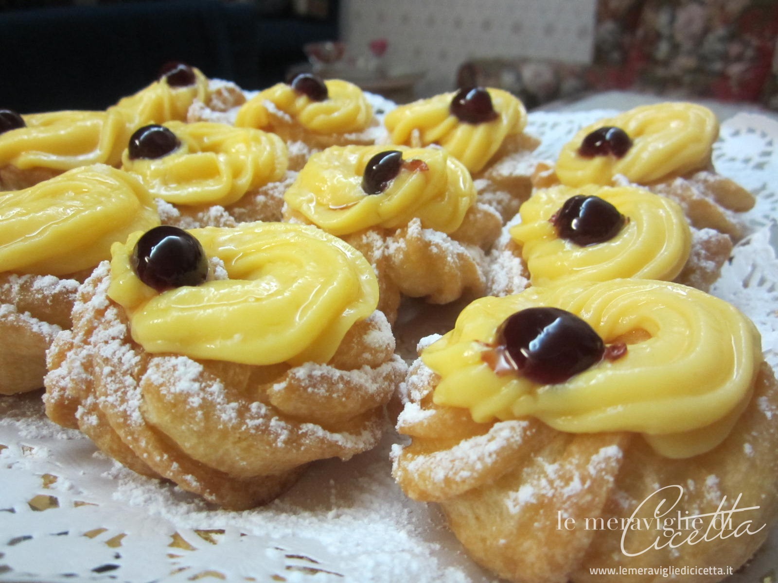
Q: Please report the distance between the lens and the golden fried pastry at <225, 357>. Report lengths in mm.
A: Somewhere near 160 mm.
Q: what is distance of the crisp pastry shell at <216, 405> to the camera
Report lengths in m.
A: Its depth is about 0.162 m.
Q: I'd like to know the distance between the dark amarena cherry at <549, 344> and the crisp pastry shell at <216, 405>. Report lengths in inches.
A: Looks like 2.4 in.
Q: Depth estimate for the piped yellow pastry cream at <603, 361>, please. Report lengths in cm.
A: Roughly 14.9 cm.
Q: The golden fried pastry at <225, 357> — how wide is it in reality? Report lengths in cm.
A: That'd be about 6.5 cm.
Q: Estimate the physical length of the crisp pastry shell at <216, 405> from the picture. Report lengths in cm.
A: It's 6.4 cm long.
